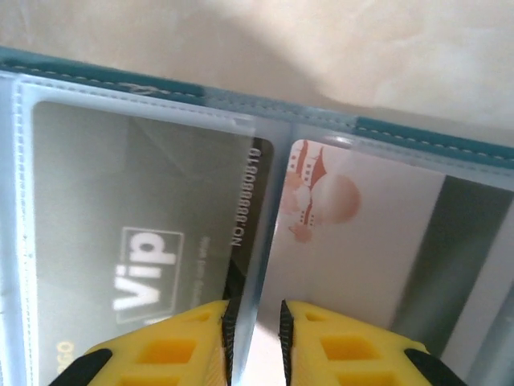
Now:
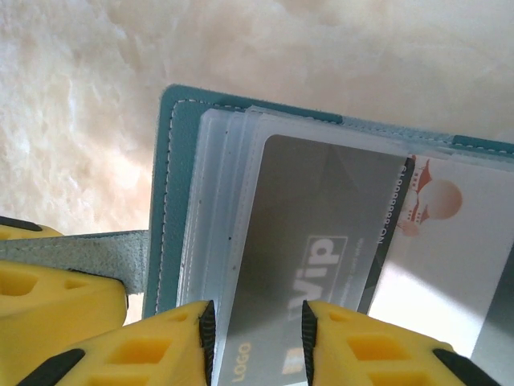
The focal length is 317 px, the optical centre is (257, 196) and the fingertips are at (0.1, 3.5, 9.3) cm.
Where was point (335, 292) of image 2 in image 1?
[179, 297]
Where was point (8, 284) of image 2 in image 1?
out of view
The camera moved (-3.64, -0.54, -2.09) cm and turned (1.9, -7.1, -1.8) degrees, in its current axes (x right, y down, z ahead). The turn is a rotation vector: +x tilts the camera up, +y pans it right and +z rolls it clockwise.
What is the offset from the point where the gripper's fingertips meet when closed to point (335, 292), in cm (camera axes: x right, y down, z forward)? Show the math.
Match in image 1: (179, 297)
Lens distortion: small
Without the rotation = (179, 297) rotated by (-1.9, 7.1, 1.8) degrees = (216, 304)
Parallax in x = 216 - 335 = -119 px
Pixels from centre = 216 - 257 = -41 px
Depth = (focal length * move right - pixels from centre * move ahead) / parallax = (317 * (-3.64) - (-41) * (-2.09)) / (-119) = (-1153.88 - 85.69) / (-119) = -1239.57 / (-119) = 10.4 cm
Right of the camera = (x - centre x) * depth / focal length = (335 - 257) * 10.4 / 317 = 2.6 cm
Down from the camera = (y - centre y) * depth / focal length = (292 - 196) * 10.4 / 317 = 3.1 cm
Offset = (right, down, depth) - fingertips = (2.6, 3.1, 10.4) - (0.1, 3.5, 9.3) = (2.5, -0.4, 1.1) cm
Between the fingers? maybe
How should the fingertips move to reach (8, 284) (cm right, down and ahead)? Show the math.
Match in image 1: out of view, so can't triangulate
Estimated depth: about 8.3 cm
Right of the camera = (x - centre x) * depth / focal length = (8 - 257) * 8.3 / 317 = -6.5 cm
Down from the camera = (y - centre y) * depth / focal length = (284 - 196) * 8.3 / 317 = 2.3 cm
Offset = (right, down, depth) - fingertips = (-6.5, 2.3, 8.3) - (0.1, 3.5, 9.3) = (-6.6, -1.2, -1.0) cm
Between the fingers? no
